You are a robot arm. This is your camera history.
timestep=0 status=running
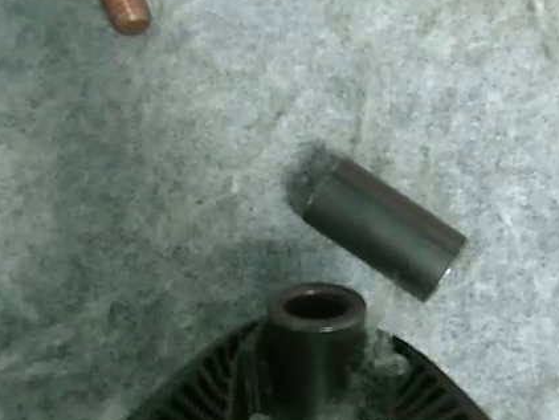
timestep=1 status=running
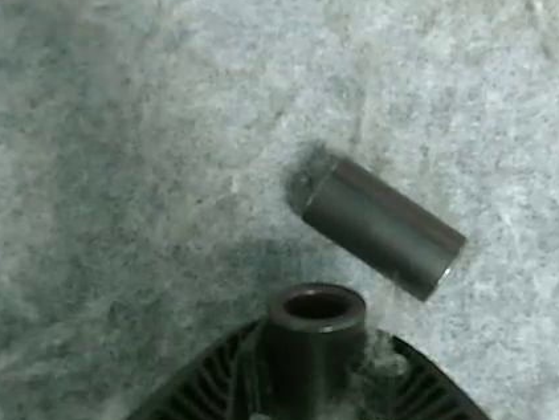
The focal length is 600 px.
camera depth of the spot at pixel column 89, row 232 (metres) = 0.139
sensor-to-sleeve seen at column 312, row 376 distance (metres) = 0.102
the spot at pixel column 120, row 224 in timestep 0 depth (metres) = 0.140
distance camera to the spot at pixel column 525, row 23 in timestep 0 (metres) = 0.151
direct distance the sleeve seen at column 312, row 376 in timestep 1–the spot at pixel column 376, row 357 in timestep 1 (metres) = 0.012
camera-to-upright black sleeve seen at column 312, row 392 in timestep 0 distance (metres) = 0.103
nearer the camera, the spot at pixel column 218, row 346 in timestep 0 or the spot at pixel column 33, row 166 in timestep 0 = spot at pixel column 218, row 346 in timestep 0
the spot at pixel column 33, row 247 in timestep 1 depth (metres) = 0.139
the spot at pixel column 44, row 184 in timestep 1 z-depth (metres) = 0.143
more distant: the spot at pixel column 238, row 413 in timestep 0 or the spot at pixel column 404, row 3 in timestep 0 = spot at pixel column 404, row 3 in timestep 0
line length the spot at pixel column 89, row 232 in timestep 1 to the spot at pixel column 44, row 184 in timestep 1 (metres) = 0.016
